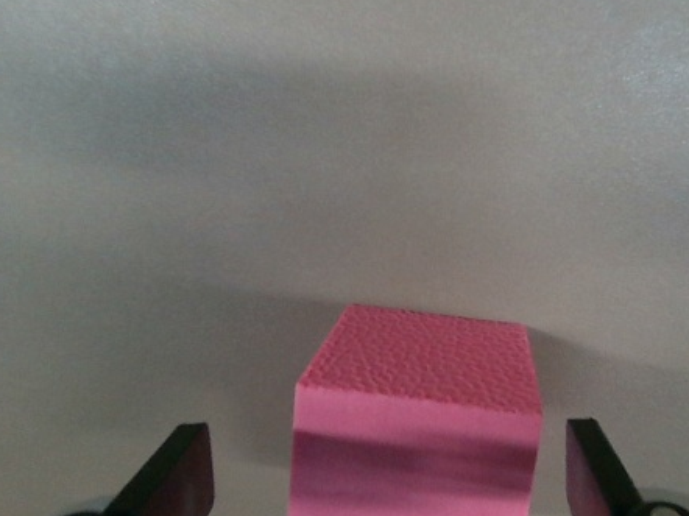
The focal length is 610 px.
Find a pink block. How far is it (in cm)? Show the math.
Location: (418, 424)
Edges: (294, 441), (535, 455)
Size in the image = sqrt((535 - 294)^2 + (455 - 441)^2) = 241 px
Real size: about 5.9 cm
Distance = focal length * real size / size in the image = 610 * 5.9 / 241 = 14.9 cm
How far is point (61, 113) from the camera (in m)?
0.20
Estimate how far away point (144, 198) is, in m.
0.20
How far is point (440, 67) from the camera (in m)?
0.19
